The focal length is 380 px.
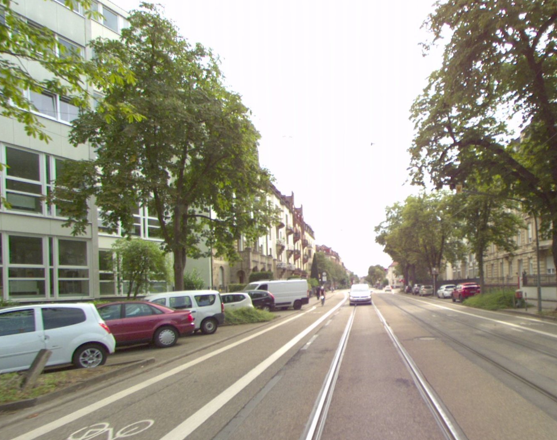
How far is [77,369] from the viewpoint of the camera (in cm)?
850

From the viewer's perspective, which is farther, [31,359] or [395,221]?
[395,221]

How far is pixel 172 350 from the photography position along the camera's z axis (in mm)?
11598

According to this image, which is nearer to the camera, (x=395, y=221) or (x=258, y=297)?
(x=258, y=297)

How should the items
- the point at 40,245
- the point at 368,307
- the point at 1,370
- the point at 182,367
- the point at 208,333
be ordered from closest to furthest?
the point at 1,370 → the point at 182,367 → the point at 208,333 → the point at 40,245 → the point at 368,307

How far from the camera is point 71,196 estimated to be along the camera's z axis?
1442 cm

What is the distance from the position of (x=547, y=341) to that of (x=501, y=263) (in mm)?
44245

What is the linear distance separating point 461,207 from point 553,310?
11.1 metres

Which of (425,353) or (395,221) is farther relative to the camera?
(395,221)

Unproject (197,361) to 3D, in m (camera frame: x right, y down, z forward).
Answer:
(-1.89, 3.49, 9.63)

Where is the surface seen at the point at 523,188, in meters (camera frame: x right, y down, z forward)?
(11.20, -1.60, 16.02)

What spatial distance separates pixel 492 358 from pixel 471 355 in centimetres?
47

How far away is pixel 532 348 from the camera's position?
784cm

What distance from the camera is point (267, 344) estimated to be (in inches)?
458

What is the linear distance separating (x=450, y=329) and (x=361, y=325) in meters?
3.83

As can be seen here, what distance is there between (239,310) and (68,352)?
1093cm

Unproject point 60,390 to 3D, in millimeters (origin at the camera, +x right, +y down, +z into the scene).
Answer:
(-3511, 2883, 6937)

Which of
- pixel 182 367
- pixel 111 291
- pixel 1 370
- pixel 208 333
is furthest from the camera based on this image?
pixel 111 291

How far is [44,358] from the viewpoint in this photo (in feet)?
27.1

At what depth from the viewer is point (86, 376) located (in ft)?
26.8

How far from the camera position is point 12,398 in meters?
6.19

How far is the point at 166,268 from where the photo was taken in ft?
79.3

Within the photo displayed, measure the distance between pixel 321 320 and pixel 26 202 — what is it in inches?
551
